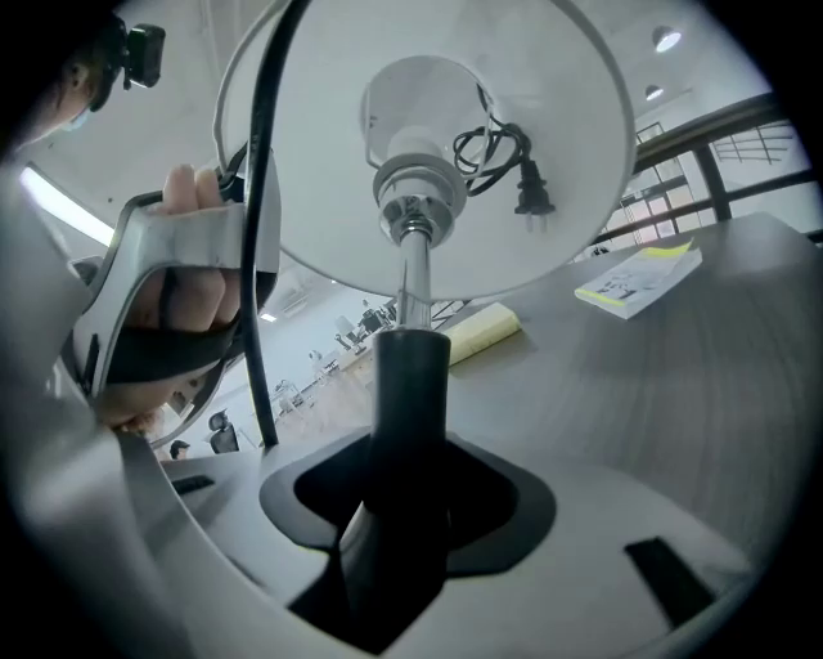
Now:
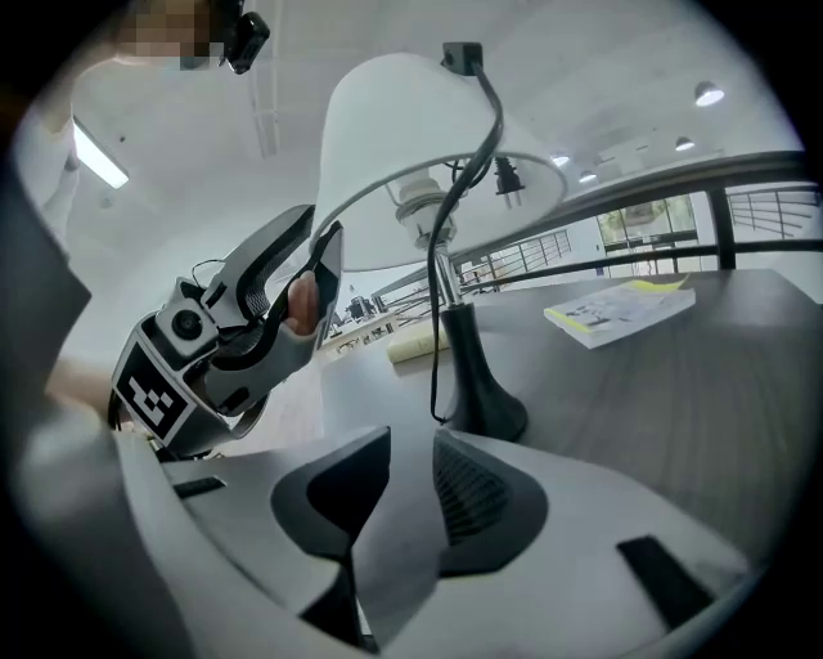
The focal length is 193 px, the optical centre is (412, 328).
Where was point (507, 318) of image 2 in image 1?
[538, 305]
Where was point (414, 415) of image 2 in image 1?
[495, 409]
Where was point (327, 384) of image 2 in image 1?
hidden
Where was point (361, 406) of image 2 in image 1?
hidden
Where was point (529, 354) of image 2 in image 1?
[576, 335]
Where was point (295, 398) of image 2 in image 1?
[327, 420]
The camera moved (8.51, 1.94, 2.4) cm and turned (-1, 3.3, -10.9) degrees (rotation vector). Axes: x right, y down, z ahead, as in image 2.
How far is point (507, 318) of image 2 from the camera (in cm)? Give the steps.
Match in image 1: (538, 305)
Lens distortion: too large to triangulate
Depth by eye ≈ 47.1 cm
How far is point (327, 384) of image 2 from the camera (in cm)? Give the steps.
Match in image 1: hidden, so can't triangulate
Depth by eye ≈ 52.9 cm
